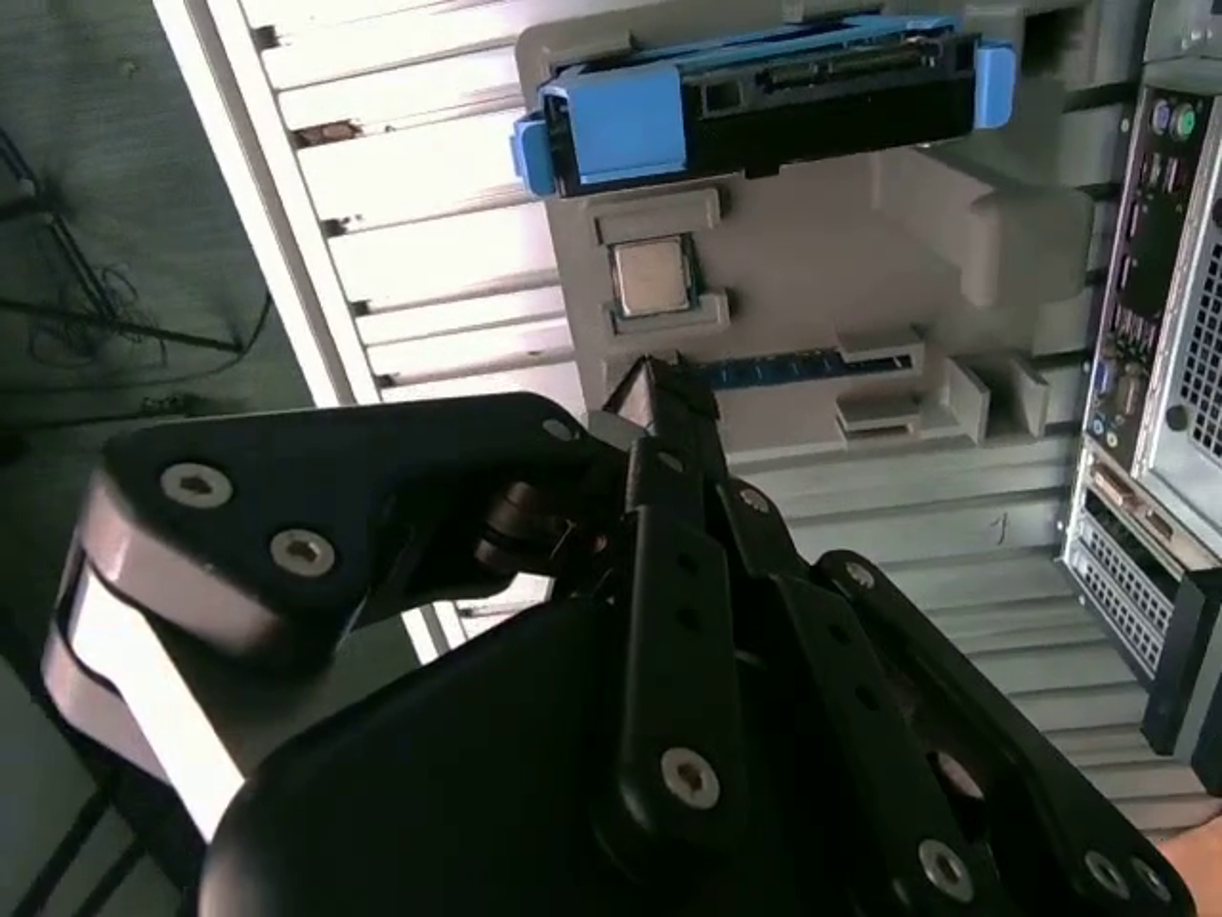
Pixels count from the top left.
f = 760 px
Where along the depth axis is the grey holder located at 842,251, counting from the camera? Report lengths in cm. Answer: 34.1
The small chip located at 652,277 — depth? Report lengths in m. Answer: 0.342
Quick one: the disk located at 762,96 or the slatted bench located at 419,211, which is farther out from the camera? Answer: slatted bench
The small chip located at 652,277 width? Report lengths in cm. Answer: 3.3
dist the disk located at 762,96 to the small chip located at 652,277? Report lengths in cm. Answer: 16.6
